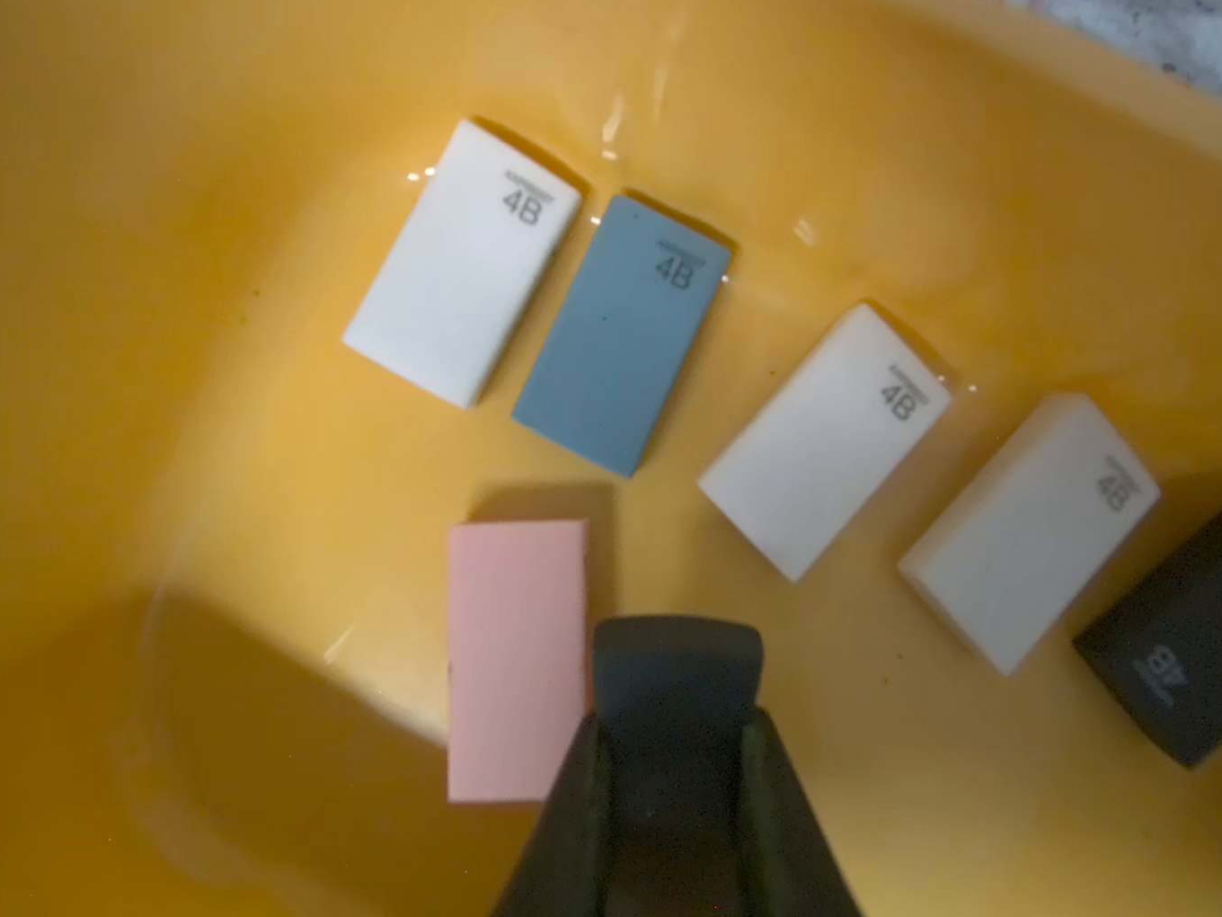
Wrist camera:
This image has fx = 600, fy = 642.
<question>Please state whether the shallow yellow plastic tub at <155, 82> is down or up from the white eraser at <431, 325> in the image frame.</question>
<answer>up</answer>
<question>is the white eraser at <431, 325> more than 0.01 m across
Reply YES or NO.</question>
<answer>YES</answer>
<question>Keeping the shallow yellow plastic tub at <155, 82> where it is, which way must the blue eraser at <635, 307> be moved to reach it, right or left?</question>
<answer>left</answer>
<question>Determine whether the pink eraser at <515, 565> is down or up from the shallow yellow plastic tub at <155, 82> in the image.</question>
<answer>down</answer>
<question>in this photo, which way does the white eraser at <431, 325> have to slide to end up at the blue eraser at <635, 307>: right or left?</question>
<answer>right</answer>
